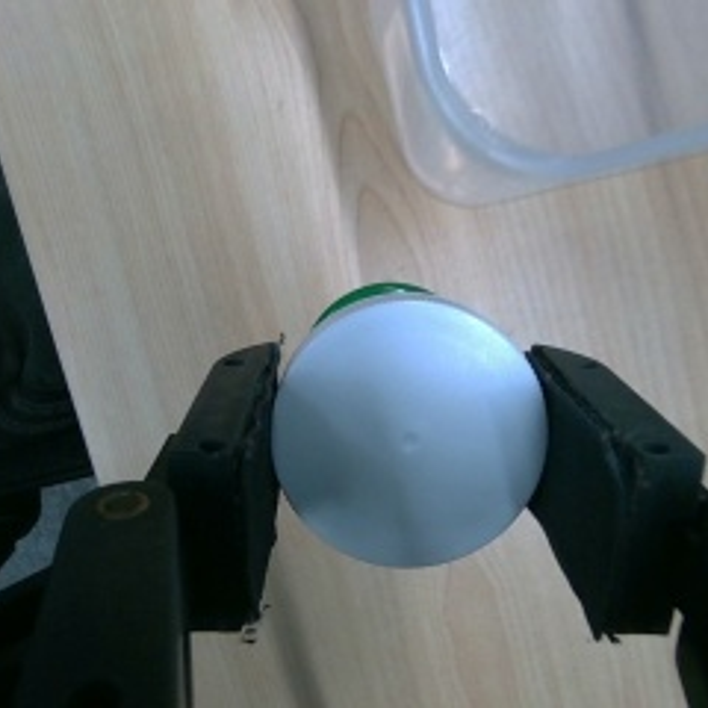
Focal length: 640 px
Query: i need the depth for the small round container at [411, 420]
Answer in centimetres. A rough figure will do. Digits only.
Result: 9
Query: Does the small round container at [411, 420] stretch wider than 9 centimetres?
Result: no
